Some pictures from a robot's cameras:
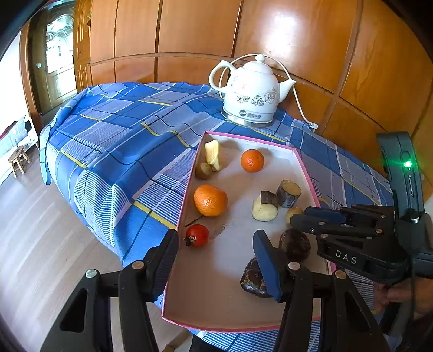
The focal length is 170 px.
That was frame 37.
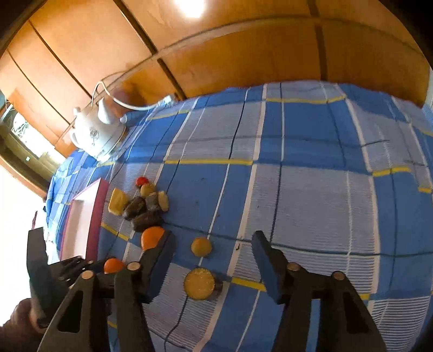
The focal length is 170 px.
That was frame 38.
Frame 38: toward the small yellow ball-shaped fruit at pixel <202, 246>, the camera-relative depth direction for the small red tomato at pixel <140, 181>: closer
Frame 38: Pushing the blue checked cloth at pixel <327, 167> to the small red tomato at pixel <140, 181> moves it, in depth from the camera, farther
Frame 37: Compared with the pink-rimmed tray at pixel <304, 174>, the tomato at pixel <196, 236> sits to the left in the photo.
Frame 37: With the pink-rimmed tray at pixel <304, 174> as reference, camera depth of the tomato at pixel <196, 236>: closer.
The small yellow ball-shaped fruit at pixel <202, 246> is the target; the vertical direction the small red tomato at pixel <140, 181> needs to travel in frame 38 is down.
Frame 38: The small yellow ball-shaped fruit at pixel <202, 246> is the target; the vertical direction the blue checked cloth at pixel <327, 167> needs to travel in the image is down.
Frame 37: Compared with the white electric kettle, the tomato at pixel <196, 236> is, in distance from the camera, closer.
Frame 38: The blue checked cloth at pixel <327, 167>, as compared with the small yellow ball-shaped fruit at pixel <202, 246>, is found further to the right in the image.
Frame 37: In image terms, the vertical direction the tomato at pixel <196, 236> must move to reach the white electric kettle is up.
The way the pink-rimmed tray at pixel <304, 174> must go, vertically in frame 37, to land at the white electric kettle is up.
